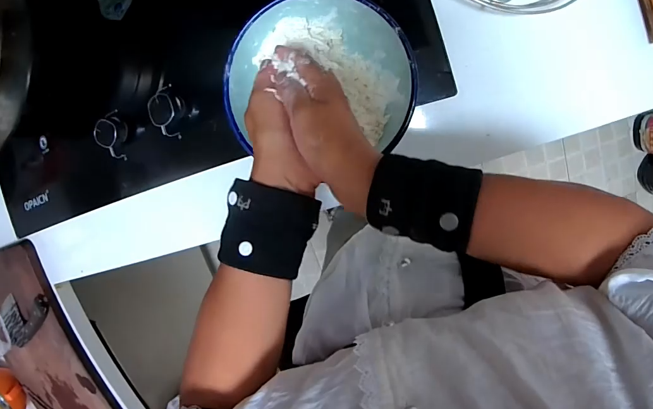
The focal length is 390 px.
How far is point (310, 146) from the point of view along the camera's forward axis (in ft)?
0.815

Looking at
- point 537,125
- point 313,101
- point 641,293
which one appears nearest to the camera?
point 641,293

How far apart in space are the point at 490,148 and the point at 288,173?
0.276 m

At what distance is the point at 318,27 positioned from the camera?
14.40 inches

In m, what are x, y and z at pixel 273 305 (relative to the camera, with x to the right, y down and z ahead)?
(-0.038, 0.071, 0.267)

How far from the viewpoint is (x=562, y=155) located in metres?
1.163

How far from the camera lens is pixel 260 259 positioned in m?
0.259

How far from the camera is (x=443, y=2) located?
382mm

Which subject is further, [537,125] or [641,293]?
[537,125]

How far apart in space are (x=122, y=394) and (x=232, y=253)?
604mm

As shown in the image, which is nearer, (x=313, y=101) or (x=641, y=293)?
(x=641, y=293)

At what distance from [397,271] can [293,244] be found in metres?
0.081

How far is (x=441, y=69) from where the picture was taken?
1.323 ft

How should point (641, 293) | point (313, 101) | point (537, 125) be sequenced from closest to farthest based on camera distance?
point (641, 293) → point (313, 101) → point (537, 125)

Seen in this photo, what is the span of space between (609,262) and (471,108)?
27.4cm

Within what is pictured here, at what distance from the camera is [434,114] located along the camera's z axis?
418 millimetres

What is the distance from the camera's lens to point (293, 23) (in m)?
0.359

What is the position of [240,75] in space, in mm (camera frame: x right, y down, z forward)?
(-89, -127, 368)

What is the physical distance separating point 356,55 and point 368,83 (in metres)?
0.034

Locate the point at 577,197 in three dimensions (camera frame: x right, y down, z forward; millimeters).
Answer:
(152, -2, 201)

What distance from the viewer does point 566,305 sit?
17.5cm

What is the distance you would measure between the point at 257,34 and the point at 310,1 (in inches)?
2.44
